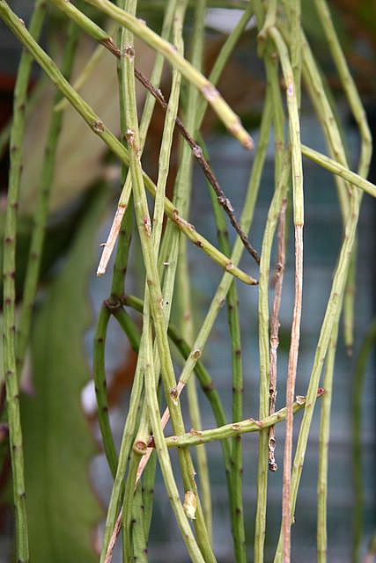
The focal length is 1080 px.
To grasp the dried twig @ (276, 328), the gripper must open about 0.2 inches.
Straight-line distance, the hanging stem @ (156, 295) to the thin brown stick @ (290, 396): 3.8 inches.
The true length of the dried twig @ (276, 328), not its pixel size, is 6.8 inches.
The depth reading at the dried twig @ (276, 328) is 26.9 inches.
